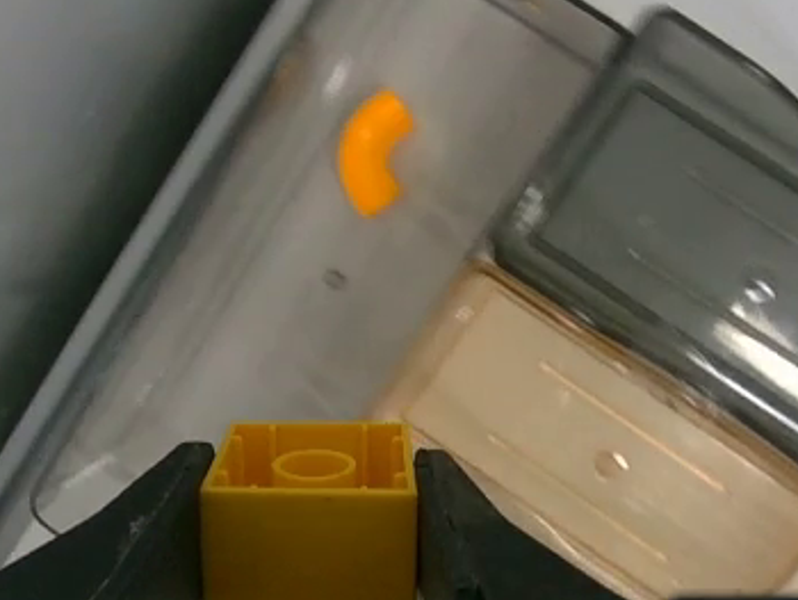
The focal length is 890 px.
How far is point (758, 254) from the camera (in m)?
0.293
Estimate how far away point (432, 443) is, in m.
0.325
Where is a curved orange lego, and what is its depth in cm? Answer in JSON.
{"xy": [381, 122], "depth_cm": 30.7}
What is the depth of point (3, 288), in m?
0.433
